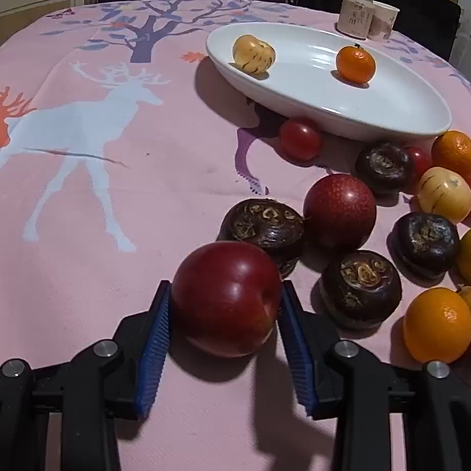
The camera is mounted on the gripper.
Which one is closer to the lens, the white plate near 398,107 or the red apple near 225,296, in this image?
The red apple is closer to the camera.
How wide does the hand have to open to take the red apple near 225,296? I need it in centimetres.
Somewhere near 3.7 centimetres.
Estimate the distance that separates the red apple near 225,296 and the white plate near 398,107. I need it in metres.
About 0.300 metres.
